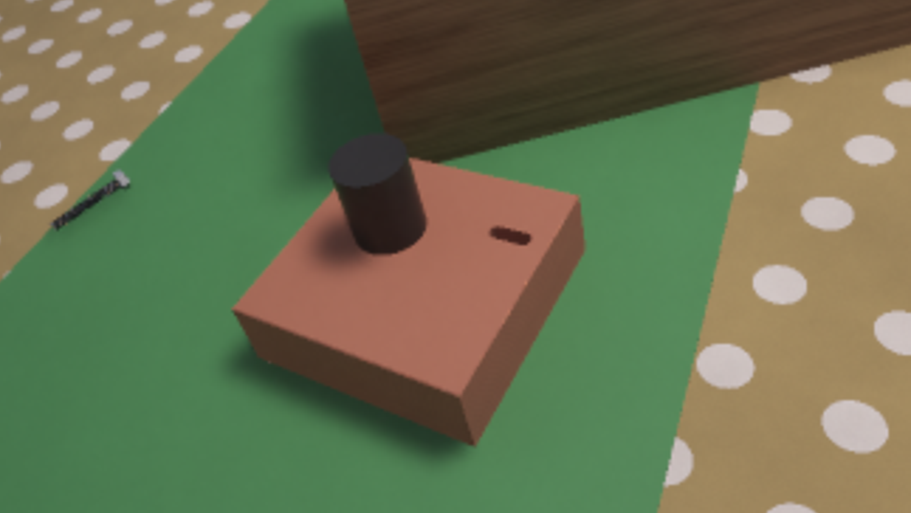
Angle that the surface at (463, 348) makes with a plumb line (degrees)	89°
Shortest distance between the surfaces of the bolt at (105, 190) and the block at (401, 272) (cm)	12 cm
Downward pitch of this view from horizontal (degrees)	46°
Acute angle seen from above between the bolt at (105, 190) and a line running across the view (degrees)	46°
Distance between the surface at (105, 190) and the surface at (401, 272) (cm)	17 cm
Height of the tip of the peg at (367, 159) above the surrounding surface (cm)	3 cm
